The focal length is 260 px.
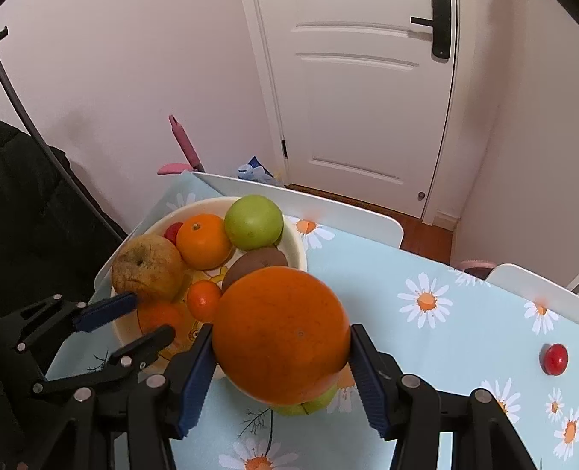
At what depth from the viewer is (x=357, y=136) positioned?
43.01 inches

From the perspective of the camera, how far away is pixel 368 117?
3.244 ft

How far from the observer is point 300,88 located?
102.8 centimetres

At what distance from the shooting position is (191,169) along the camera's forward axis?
1.604 ft

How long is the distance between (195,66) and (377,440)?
40.49 inches

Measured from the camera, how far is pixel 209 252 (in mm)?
234

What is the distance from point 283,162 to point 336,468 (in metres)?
1.391

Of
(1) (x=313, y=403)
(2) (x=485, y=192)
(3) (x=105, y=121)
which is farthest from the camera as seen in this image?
(2) (x=485, y=192)

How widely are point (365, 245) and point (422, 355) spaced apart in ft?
0.398

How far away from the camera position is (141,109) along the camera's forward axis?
0.623 metres

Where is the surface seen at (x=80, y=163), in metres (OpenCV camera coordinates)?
(-0.536, -0.205, 0.502)

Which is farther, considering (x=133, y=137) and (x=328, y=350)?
(x=133, y=137)

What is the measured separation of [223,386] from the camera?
18.5 centimetres

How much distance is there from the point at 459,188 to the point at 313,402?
1.178 m

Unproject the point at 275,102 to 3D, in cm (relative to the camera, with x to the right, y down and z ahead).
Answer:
(-6.0, -63.4, 113.2)

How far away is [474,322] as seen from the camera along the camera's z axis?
0.188m

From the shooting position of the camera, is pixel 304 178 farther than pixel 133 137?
Yes

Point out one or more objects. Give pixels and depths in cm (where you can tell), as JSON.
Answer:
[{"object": "white door", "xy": [357, 78], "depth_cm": 88.2}, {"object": "small red fruit", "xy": [555, 358]}, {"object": "light blue daisy cloth", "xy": [451, 314], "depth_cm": 19.8}, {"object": "bowl", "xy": [295, 237], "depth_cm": 23.4}]
